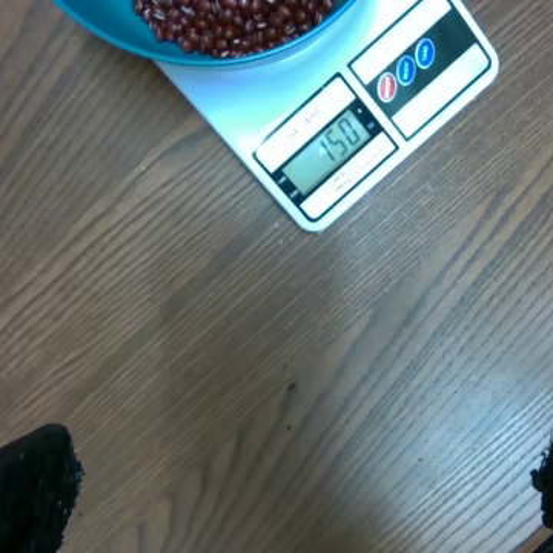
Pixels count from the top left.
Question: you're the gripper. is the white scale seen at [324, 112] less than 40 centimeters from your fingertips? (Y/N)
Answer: Y

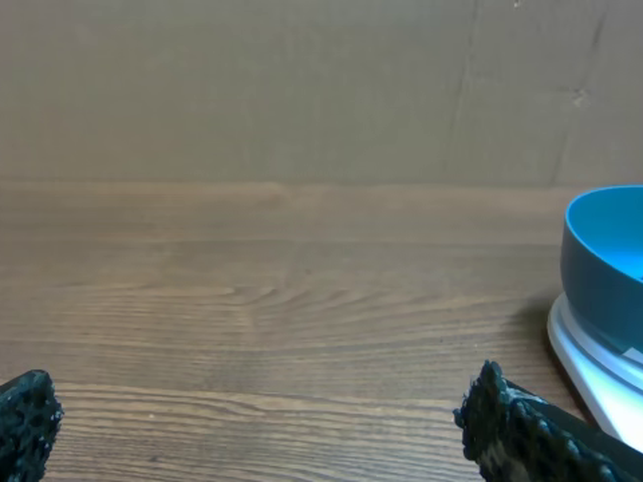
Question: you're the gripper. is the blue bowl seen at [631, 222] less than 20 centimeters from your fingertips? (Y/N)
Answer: N

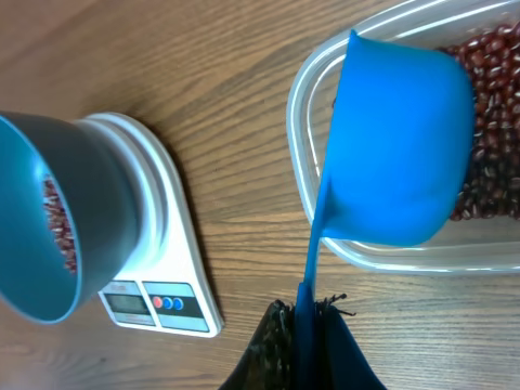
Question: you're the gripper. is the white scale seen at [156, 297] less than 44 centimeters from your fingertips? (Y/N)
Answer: Y

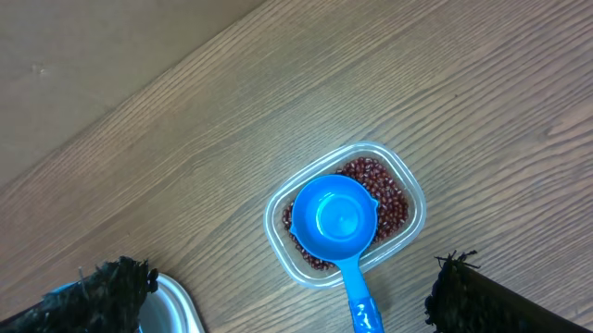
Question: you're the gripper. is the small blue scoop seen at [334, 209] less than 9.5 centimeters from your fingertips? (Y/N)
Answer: N

